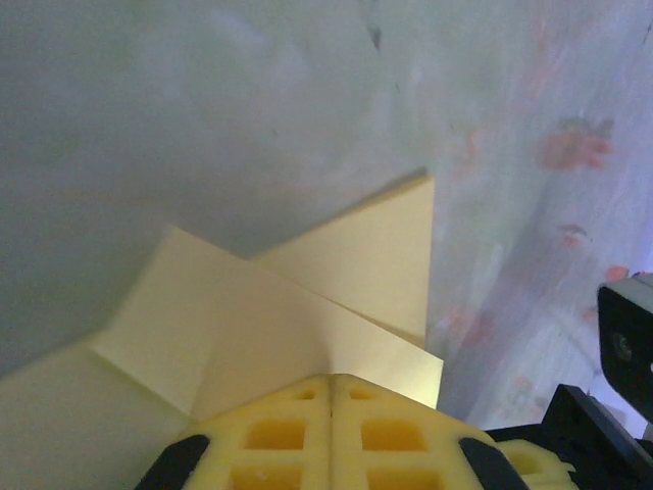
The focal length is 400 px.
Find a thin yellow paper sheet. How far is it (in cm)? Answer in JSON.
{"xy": [365, 260], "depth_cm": 9.2}
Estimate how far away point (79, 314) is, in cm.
5.1
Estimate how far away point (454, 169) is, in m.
0.110
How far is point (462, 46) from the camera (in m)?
0.096
